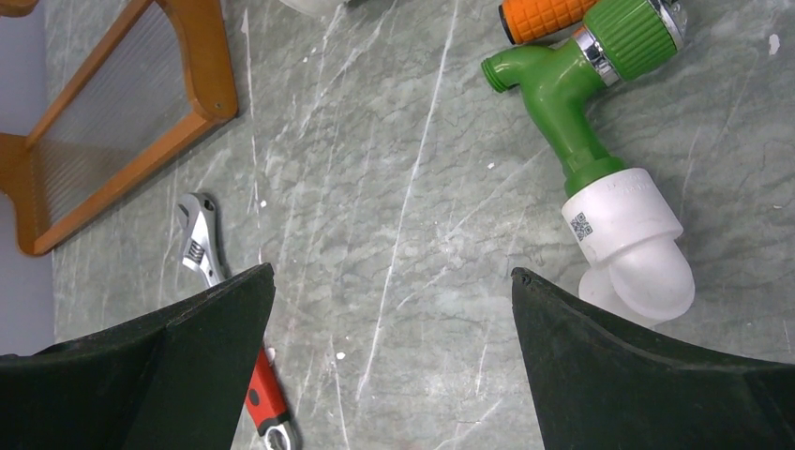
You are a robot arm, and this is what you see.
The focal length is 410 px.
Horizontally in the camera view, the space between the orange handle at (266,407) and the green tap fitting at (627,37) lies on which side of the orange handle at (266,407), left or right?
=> right
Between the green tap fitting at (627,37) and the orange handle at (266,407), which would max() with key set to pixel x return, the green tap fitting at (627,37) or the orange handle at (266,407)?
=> the green tap fitting
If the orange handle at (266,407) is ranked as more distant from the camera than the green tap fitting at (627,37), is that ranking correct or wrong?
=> correct
